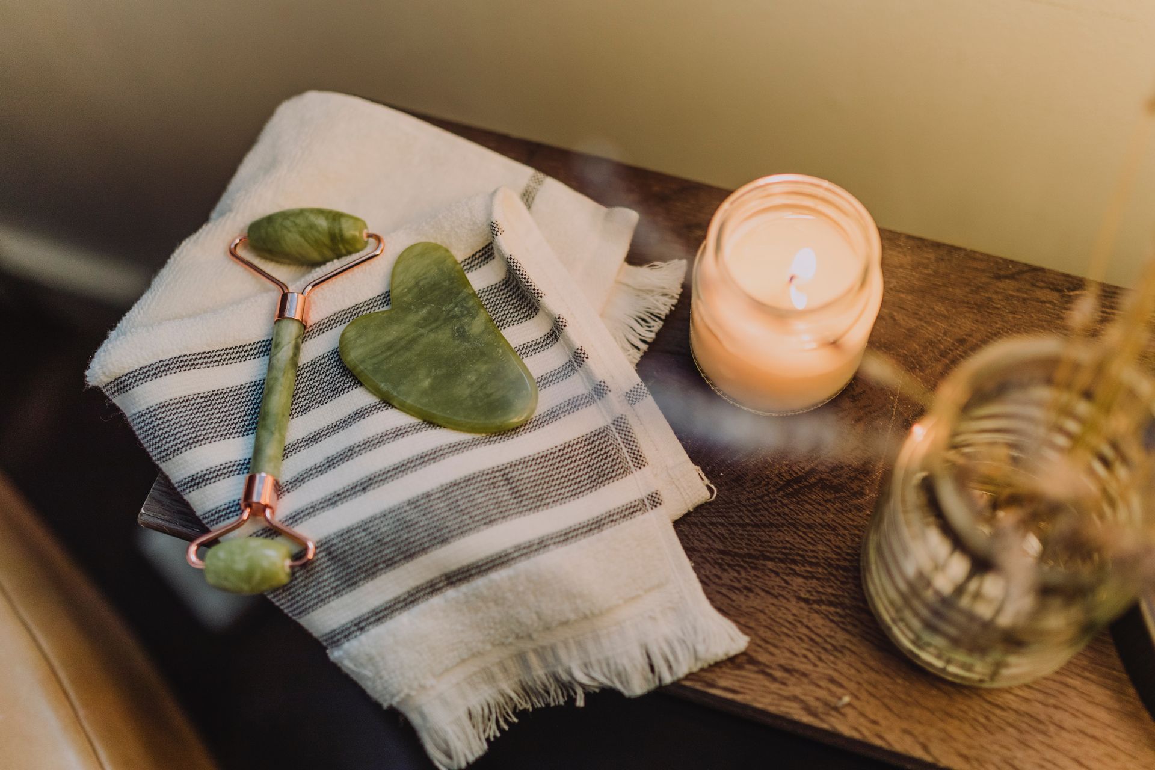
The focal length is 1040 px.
**Question:** The glass candle jar seen at (784, 292) is how far from the jade face roller seen at (276, 396)?
**Answer:** 18.8 cm

**Question:** From the camera's point of view, is pixel (378, 604) more than 66 cm away?
**Answer:** no

**Question:** Tell me how far into the scene the rose gold metal connector seen at (302, 297) sits, measured from the camera.
**Answer:** 40.0 cm

**Question:** I need the actual distance from the jade roller handle seen at (277, 397) to the green gua sha stone seen at (440, 350), not the on-screen one.
**Answer:** 6.2 cm

**Question:** Estimate, in the real 3D scene, the distance from pixel (378, 604) to the rose gold metal connector seen at (302, 297).
**Answer:** 12.2 cm

**Question:** In this picture, how far from the camera is the jade face roller?
**Answer:** 38.3 cm

**Question:** The jade roller handle — depth?
**Answer:** 38.3 cm

**Question:** So how far away from us is the glass candle jar seen at (784, 292) in this picture?
**Answer:** 36.8 cm

